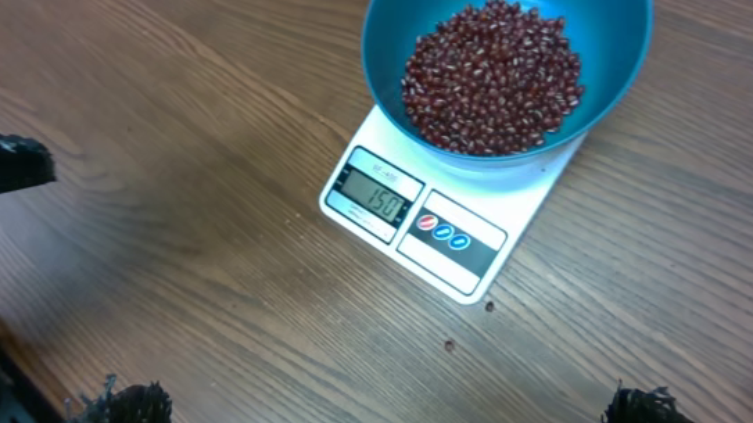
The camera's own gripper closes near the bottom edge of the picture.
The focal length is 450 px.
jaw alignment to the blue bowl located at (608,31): Right: 138 mm, up: 78 mm
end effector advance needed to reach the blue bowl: 246 mm
